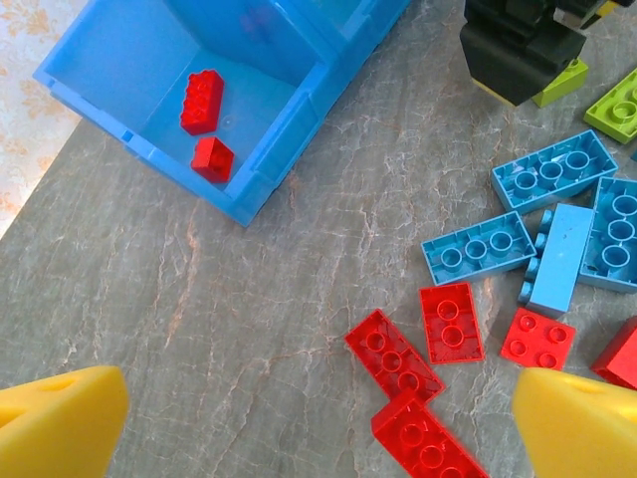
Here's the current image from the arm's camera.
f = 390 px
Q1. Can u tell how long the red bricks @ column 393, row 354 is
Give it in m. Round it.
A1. 0.06

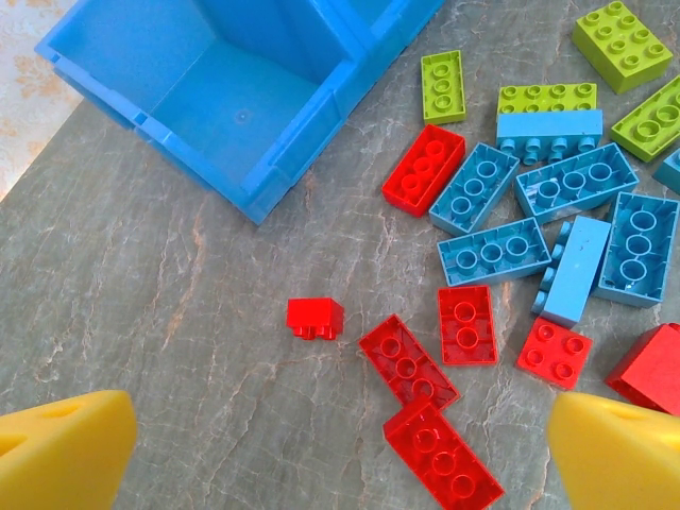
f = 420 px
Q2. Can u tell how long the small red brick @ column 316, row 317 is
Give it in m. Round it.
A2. 0.04

